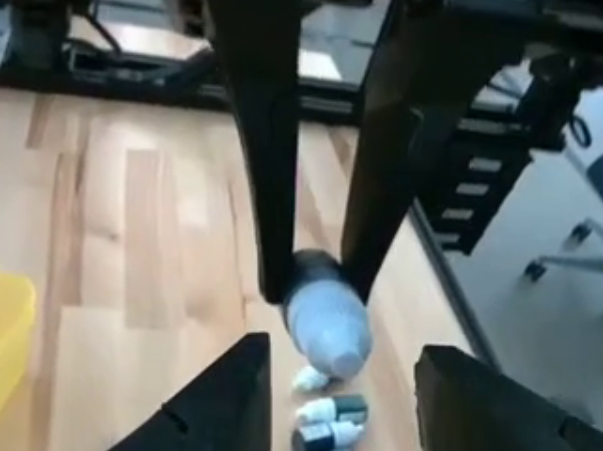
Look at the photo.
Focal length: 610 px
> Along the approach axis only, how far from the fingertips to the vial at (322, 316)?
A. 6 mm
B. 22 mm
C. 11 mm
B
